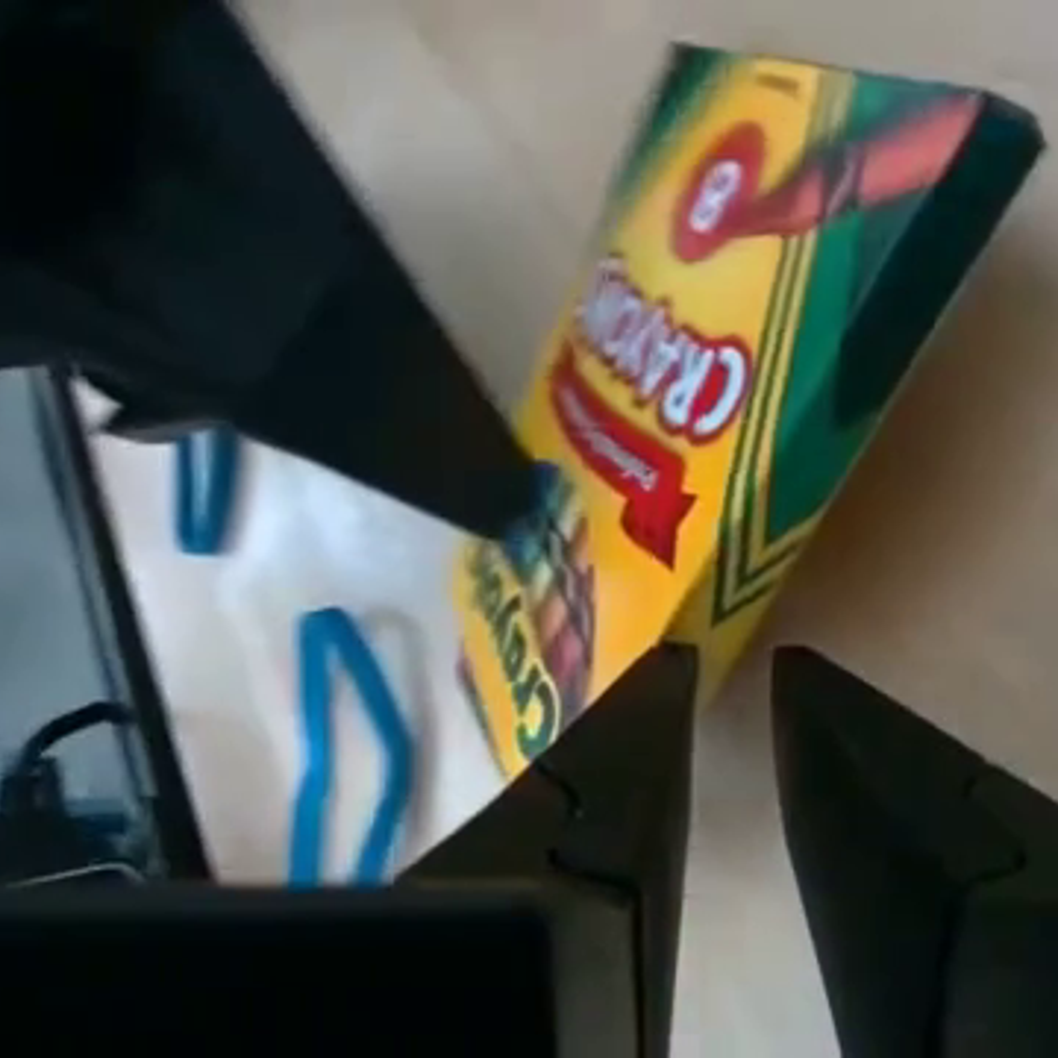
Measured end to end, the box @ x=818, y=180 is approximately 10.2 cm.
